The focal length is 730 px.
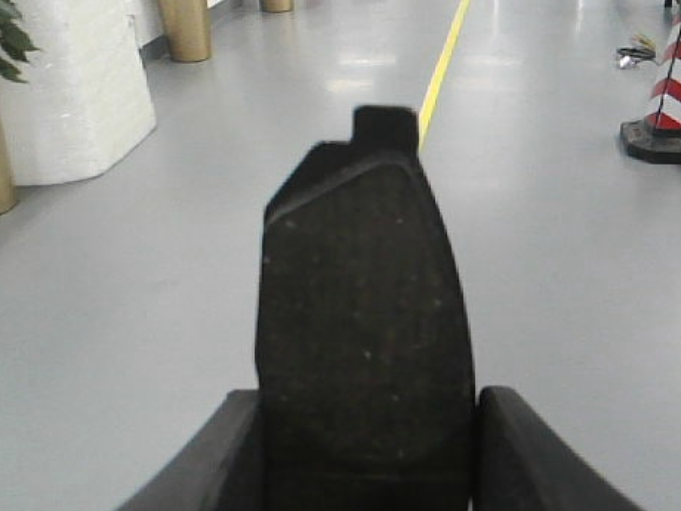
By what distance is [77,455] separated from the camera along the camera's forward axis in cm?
159.0

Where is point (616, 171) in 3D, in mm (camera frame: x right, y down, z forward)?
(1041, -319, 2721)

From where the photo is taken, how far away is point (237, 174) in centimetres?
289.3

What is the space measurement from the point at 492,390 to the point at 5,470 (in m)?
1.672

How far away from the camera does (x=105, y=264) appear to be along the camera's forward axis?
7.644 ft

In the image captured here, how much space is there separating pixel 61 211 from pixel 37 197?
0.582ft

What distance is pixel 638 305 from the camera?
1958 mm

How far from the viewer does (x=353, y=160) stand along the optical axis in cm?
12.6

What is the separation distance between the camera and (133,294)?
2.157 m

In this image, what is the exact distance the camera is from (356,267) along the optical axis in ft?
0.408

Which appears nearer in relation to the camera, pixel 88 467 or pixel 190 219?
pixel 88 467

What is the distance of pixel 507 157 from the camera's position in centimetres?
290.1

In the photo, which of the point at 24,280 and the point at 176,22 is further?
the point at 176,22

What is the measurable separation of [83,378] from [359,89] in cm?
235.1

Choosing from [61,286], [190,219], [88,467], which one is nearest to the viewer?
[88,467]

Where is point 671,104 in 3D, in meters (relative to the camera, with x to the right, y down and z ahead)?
(1.259, -0.576, 2.745)

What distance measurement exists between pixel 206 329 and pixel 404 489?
188.6cm

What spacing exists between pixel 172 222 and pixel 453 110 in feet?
4.994

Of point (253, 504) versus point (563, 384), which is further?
point (563, 384)

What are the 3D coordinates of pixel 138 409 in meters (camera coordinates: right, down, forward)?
(-0.463, 0.355, 1.703)

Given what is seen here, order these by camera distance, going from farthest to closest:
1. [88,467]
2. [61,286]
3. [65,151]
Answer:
1. [65,151]
2. [61,286]
3. [88,467]

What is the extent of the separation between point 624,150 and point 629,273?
970 millimetres

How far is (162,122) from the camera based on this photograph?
3508mm
